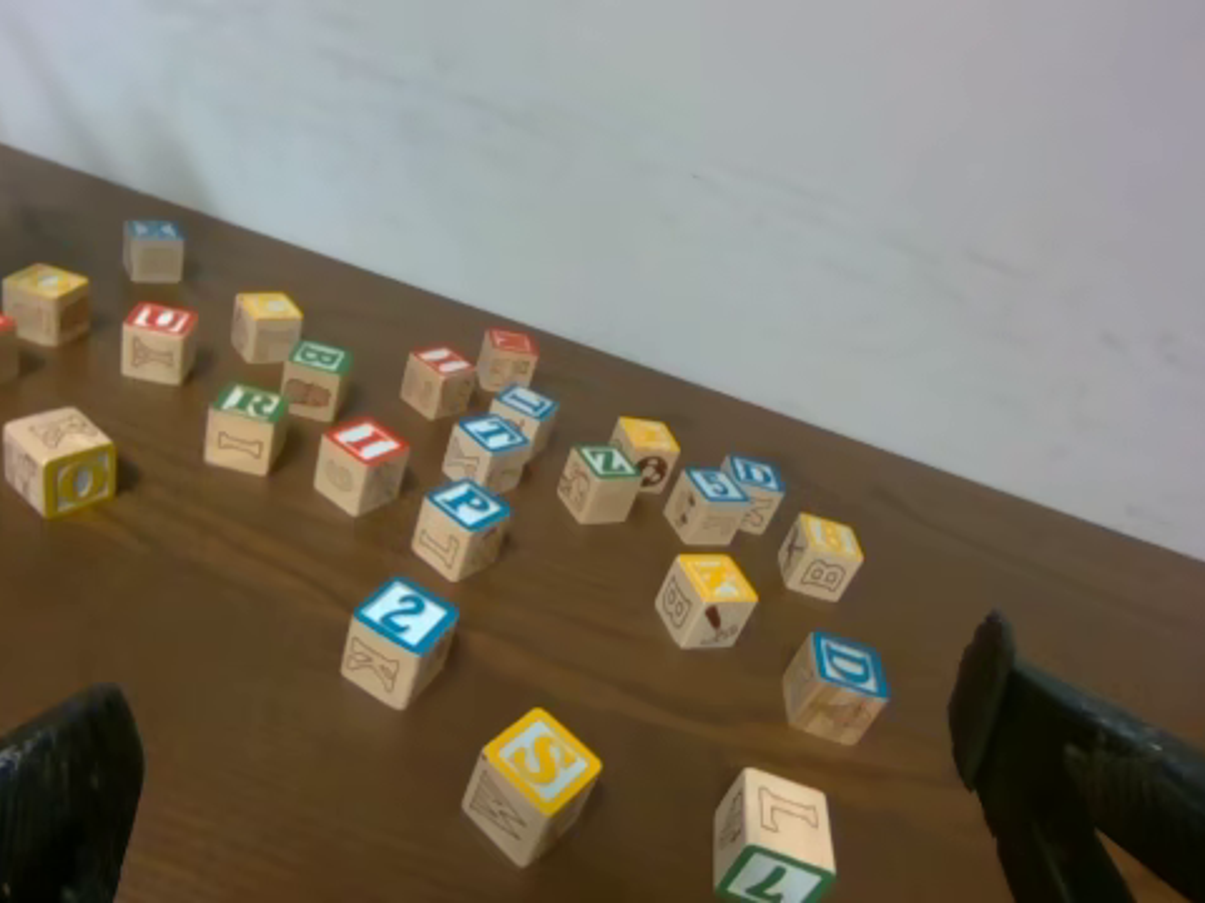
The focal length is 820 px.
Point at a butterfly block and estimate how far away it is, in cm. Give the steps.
Pixel: (837, 693)
Edges: (818, 736), (852, 642)
Span in the image = √((852 - 818)² + (736 - 642)²) = 100 px
Real span ≈ 4.2 cm
Distance from the camera = focal length · real span / span in the image = 820 · 4.2 / 100 = 34.4 cm
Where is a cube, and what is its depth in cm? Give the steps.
Pixel: (56, 447)
Edges: (5, 476), (114, 446)
Span in the image = √((114 - 5)² + (476 - 446)²) = 113 px
Real span ≈ 4.4 cm
Distance from the camera = focal length · real span / span in the image = 820 · 4.4 / 113 = 31.9 cm
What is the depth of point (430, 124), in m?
0.57
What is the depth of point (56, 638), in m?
0.28
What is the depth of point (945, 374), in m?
0.58
